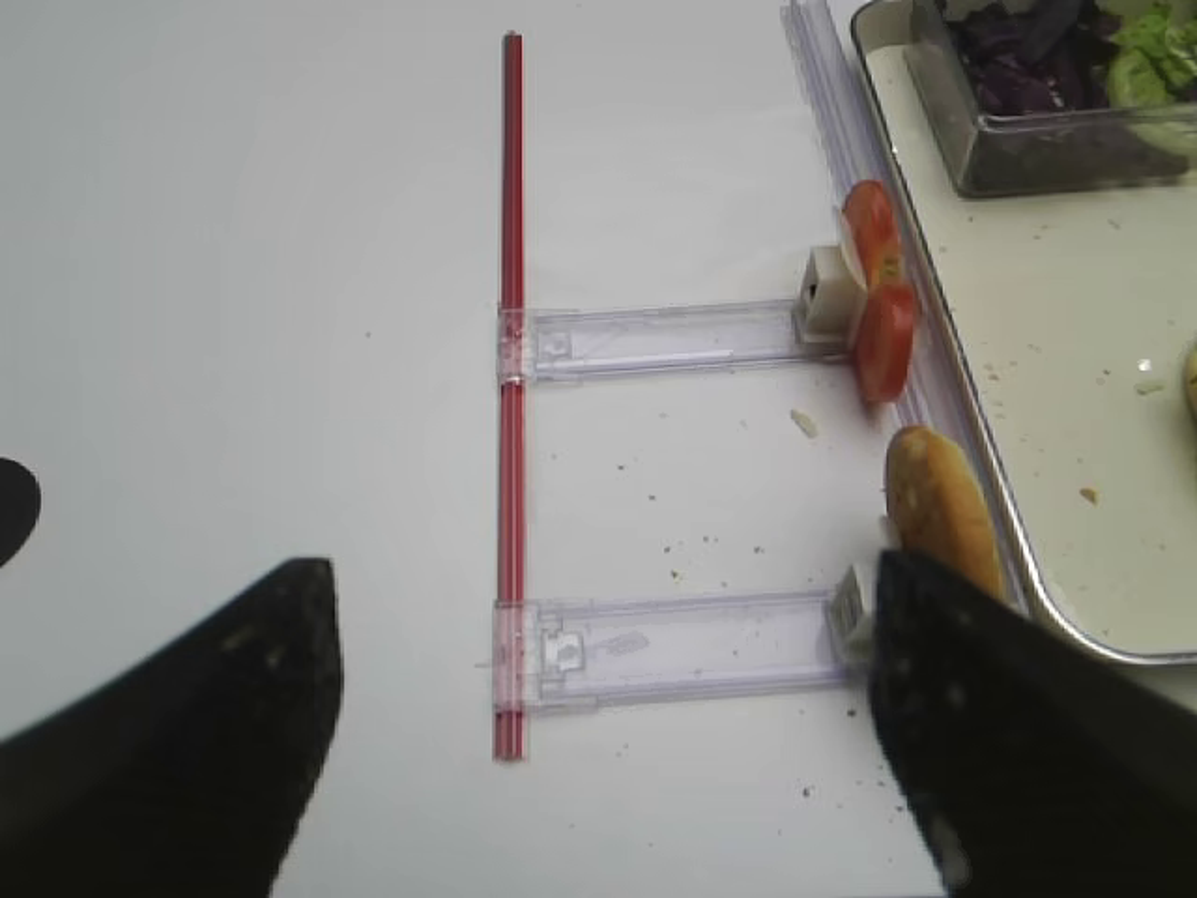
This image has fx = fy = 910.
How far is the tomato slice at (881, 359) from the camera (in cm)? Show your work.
Actual size ~ 4.4 cm
Edges: (877, 400), (890, 285)
Apparent size = sqrt((890 - 877)**2 + (400 - 285)**2) = 116 px
Distance = focal length * actual size / apparent size = 910 * 4.4 / 116 = 34.5 cm
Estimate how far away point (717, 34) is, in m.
0.53
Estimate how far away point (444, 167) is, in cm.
47.5
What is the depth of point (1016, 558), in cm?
32.9
